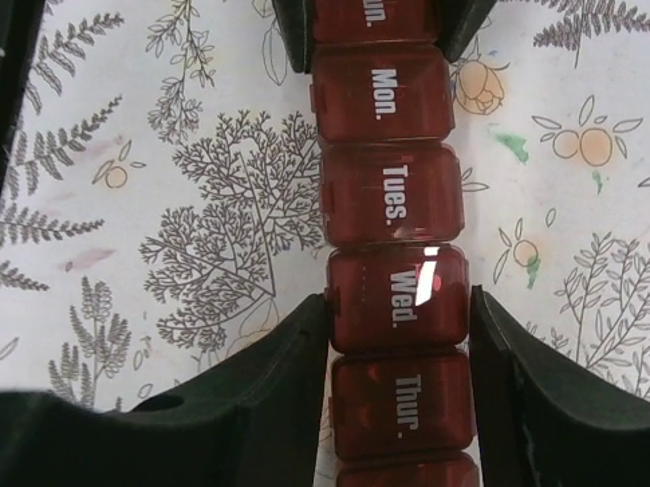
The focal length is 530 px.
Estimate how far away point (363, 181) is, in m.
0.143
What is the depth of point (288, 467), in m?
0.075
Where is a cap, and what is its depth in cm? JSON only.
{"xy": [375, 93], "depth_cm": 14.7}
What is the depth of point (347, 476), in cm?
13.4
